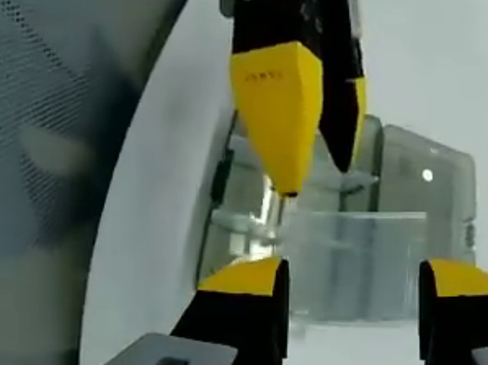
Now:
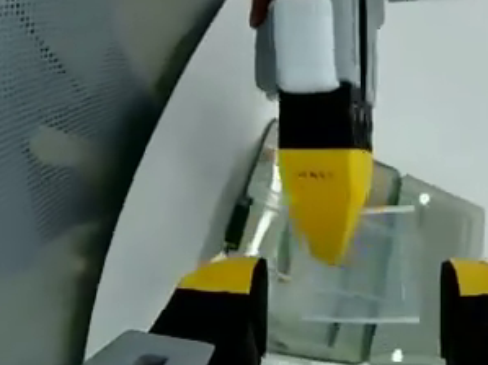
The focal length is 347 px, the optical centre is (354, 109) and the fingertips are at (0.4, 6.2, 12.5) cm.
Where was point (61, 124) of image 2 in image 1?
[49, 106]
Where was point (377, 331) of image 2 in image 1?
[374, 288]
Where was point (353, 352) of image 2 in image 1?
[350, 309]
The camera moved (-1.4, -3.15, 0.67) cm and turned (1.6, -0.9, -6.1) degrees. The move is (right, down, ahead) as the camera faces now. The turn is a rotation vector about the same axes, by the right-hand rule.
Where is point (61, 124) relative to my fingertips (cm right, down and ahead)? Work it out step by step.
Match in image 1: (49, 106)
Lens distortion: too large to triangulate
Estimated depth ≈ 18.3 cm
Right of the camera ≈ -21.2 cm
Down from the camera ≈ 1.1 cm
Offset = (right, down, depth) - fingertips = (-21.2, 1.1, 18.3) - (0.4, 6.2, 12.5) = (-21.6, -5.1, 5.8) cm
Between the fingers? no
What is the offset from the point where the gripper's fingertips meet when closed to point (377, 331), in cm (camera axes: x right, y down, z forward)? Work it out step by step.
Match in image 1: (374, 288)
Lens distortion: too large to triangulate
Estimated depth ≈ 22.9 cm
Right of the camera ≈ 1.8 cm
Down from the camera ≈ 17.3 cm
Offset = (right, down, depth) - fingertips = (1.8, 17.3, 22.9) - (0.4, 6.2, 12.5) = (1.4, 11.1, 10.4) cm
Between the fingers? no
